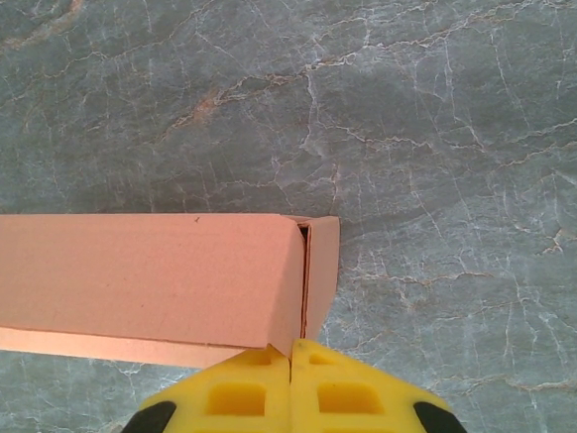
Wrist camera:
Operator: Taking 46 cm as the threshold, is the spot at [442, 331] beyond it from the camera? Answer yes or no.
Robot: No
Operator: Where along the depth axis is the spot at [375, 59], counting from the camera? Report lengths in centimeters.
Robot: About 20.0 cm from the camera.
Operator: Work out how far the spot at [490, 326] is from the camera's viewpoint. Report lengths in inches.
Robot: Close to 7.3 in.
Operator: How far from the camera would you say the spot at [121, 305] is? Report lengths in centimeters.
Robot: 9.2 cm.
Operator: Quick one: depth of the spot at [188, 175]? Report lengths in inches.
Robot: 8.8 in, roughly.
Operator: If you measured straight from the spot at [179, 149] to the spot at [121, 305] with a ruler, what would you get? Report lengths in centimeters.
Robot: Straight line: 14.7 cm.
